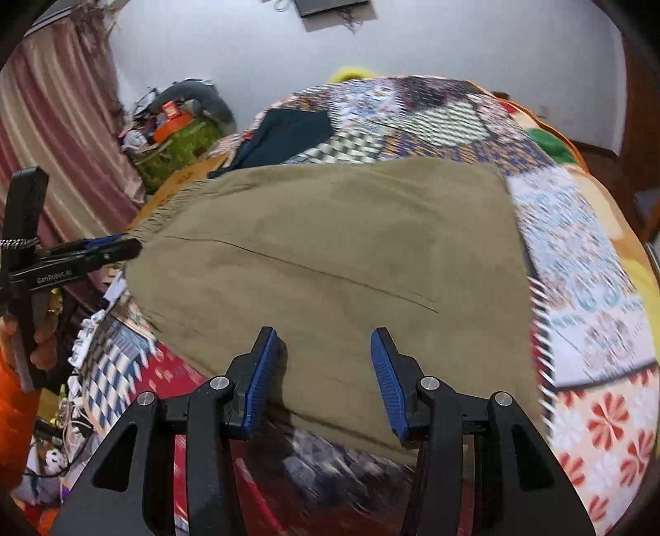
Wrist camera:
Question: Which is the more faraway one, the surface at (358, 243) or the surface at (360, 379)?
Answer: surface at (358, 243)

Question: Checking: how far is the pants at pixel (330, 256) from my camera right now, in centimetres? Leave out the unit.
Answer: 15.6

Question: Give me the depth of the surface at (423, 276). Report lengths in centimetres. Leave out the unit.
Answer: 15.0

